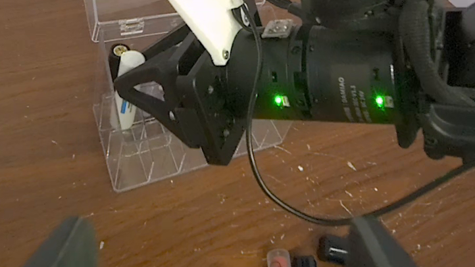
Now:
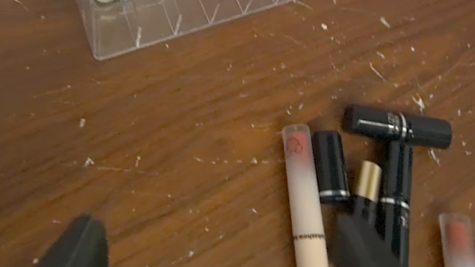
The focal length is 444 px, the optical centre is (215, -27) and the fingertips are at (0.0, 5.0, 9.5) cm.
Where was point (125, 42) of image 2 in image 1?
[138, 177]
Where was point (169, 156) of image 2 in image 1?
out of view
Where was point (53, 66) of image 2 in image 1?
[80, 196]
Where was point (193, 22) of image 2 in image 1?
[193, 161]
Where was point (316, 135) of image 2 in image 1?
[294, 260]
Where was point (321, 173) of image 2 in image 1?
out of view
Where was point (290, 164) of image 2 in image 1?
out of view
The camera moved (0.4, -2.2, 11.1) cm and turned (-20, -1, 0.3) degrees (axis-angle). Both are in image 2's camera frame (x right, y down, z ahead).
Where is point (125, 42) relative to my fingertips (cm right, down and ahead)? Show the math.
In image 1: (138, 177)
Lens distortion: small, but non-square pixels can throw off triangulation
Depth ≈ 31.5 cm
Right of the camera ≈ -6.4 cm
Down from the camera ≈ 4.5 cm
From the fingertips = (right, down, depth) - fingertips = (-6.4, 4.5, 31.5) - (0.0, 5.0, 9.5) = (-6.4, -0.5, 22.0) cm
Between the fingers? no
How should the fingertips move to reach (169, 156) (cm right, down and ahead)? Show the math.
In image 1: out of view, so can't triangulate
Depth ≈ 28.8 cm
Right of the camera ≈ -3.0 cm
Down from the camera ≈ 11.0 cm
From the fingertips = (right, down, depth) - fingertips = (-3.0, 11.0, 28.8) - (0.0, 5.0, 9.5) = (-3.0, 6.0, 19.3) cm
Between the fingers? no
